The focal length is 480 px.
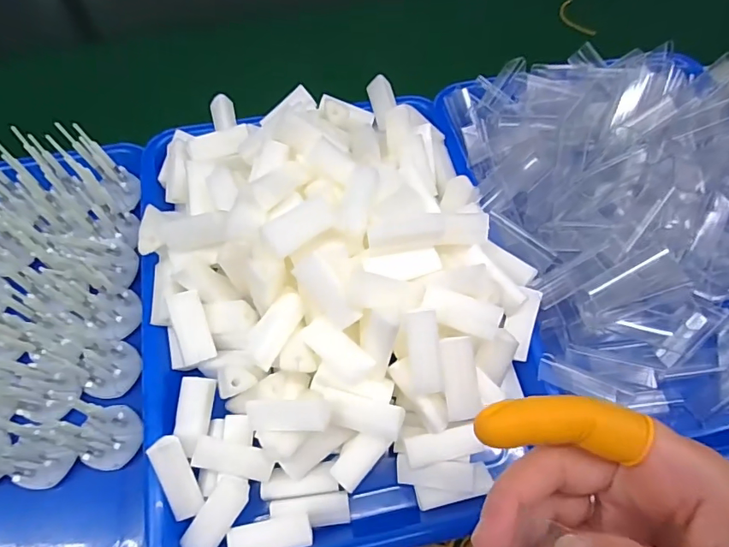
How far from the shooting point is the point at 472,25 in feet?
6.29

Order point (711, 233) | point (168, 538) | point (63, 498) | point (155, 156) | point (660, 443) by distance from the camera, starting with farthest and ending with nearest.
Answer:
point (155, 156), point (711, 233), point (63, 498), point (168, 538), point (660, 443)

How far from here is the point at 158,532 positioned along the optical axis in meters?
0.26

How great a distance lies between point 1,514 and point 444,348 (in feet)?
0.92

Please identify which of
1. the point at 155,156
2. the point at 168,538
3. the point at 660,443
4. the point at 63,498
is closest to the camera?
the point at 660,443

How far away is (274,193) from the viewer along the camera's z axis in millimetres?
285

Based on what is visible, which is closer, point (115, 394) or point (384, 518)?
point (384, 518)

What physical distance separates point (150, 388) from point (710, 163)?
1.335ft

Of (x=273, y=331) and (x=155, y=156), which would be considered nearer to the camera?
(x=273, y=331)

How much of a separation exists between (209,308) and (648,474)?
0.830ft

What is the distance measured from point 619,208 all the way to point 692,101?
9.5 centimetres

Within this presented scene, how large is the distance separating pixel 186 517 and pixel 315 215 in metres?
0.19

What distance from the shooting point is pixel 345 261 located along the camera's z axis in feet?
0.92

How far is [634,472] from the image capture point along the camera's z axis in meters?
0.17

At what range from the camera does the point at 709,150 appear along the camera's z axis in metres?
0.34

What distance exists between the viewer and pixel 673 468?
0.521ft

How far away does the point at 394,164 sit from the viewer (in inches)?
13.89

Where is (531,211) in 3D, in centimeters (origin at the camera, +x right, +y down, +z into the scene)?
(12.1, -4.4, 35.0)

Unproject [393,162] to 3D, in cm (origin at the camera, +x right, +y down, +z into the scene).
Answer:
(2.1, -8.1, 35.3)

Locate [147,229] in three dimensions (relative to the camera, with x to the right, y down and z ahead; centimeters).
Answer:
(-13.8, -2.7, 30.5)

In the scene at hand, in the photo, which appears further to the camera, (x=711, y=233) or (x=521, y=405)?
(x=711, y=233)

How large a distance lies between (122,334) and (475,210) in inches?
10.22

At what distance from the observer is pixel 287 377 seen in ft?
0.93
